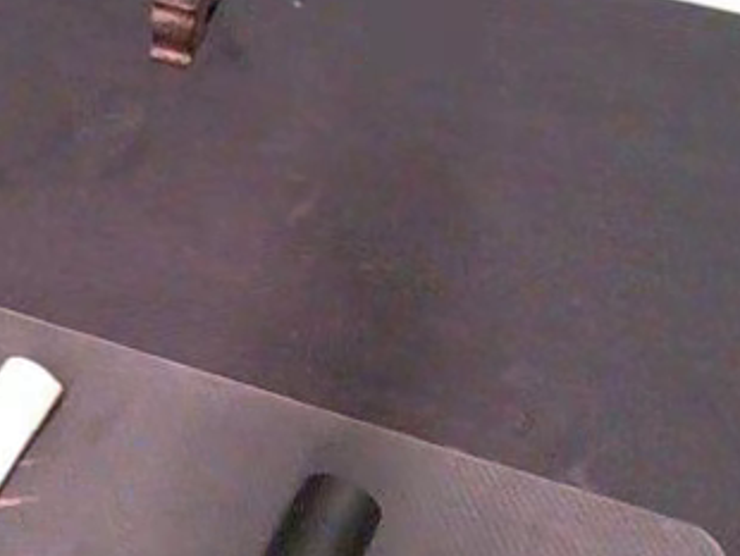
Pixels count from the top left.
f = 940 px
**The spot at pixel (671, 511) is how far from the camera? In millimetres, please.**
233

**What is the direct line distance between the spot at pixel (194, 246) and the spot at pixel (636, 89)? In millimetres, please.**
158

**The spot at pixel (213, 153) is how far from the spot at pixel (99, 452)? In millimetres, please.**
104

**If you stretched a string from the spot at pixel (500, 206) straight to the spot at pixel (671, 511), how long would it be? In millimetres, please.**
98

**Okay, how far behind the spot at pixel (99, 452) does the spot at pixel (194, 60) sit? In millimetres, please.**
91

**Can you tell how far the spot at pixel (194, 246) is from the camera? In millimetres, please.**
258

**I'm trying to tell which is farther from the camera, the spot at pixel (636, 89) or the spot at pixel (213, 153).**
spot at pixel (636, 89)

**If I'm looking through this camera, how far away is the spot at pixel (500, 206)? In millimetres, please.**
285

